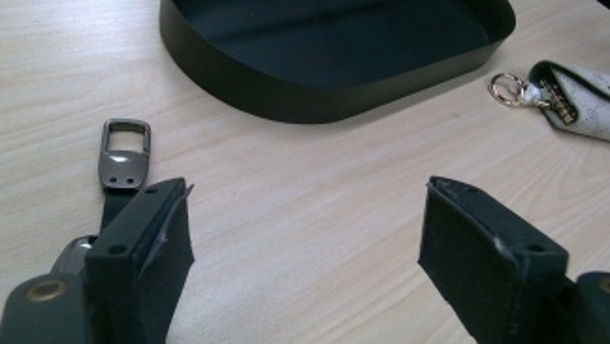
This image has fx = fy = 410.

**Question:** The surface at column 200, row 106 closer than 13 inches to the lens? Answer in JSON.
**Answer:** {"estimate": true}

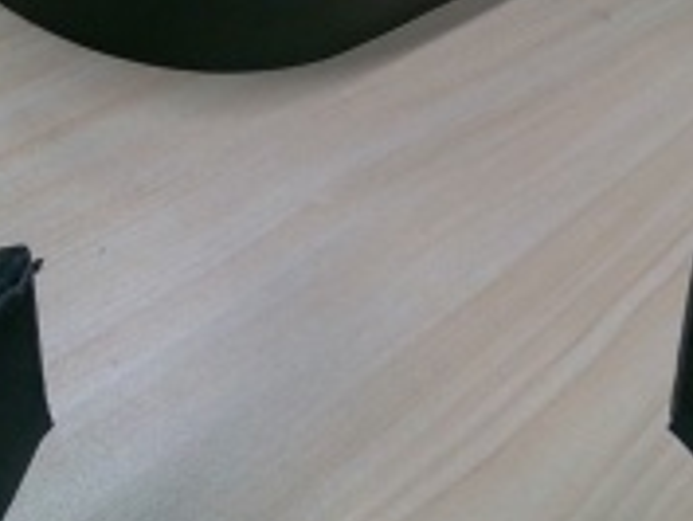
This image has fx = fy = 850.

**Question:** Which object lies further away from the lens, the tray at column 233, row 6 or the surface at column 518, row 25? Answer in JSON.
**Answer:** {"estimate": "surface at column 518, row 25"}

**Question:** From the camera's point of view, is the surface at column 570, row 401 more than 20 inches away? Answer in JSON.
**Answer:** {"estimate": false}

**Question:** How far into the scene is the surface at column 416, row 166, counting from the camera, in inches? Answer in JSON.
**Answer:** {"estimate_in": 8.2}

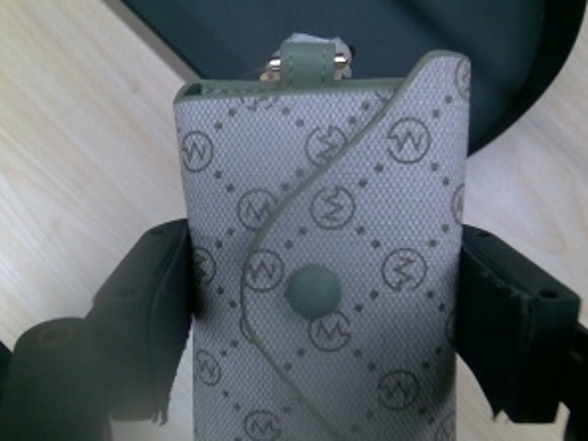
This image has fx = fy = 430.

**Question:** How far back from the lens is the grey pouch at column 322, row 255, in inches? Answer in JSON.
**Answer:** {"estimate_in": 3.2}

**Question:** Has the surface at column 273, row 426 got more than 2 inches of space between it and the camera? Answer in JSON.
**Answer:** {"estimate": true}

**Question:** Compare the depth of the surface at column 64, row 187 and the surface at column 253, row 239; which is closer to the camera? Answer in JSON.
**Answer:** {"estimate": "surface at column 253, row 239"}

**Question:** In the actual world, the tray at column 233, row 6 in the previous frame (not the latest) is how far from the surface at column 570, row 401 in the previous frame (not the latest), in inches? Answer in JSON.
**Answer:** {"estimate_in": 4.5}

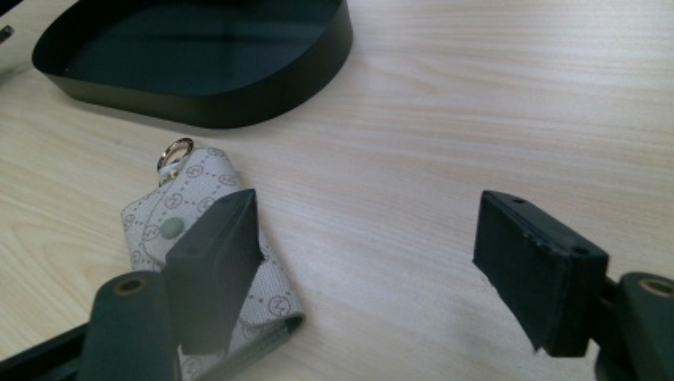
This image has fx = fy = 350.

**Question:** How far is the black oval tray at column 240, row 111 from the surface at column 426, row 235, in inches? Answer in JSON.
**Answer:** {"estimate_in": 5.3}

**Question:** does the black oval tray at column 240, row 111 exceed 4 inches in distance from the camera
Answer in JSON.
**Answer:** {"estimate": true}

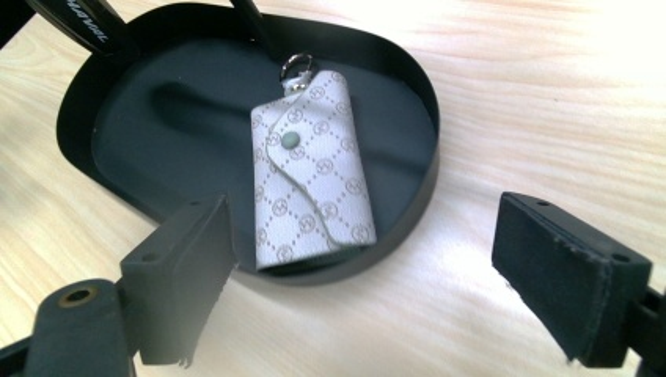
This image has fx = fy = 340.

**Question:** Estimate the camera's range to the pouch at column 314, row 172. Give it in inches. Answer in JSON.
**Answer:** {"estimate_in": 6.8}

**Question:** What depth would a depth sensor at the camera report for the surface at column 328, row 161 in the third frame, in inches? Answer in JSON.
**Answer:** {"estimate_in": 3.1}

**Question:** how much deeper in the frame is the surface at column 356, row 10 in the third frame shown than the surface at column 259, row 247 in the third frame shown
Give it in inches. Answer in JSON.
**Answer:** {"estimate_in": 4.7}

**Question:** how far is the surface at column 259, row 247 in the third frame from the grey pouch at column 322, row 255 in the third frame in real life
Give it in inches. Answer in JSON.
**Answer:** {"estimate_in": 0.5}

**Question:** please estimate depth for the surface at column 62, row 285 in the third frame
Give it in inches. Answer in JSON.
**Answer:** {"estimate_in": 8.8}

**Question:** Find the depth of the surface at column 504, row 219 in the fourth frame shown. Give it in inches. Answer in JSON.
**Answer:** {"estimate_in": 3.3}

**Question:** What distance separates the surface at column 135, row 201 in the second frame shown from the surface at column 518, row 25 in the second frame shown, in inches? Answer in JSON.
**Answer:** {"estimate_in": 5.1}

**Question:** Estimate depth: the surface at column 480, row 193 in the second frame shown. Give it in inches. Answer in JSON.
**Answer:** {"estimate_in": 8.3}

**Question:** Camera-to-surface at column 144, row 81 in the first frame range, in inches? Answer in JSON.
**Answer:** {"estimate_in": 8.2}

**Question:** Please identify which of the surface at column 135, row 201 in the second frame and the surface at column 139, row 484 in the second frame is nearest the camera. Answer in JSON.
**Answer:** {"estimate": "surface at column 139, row 484 in the second frame"}

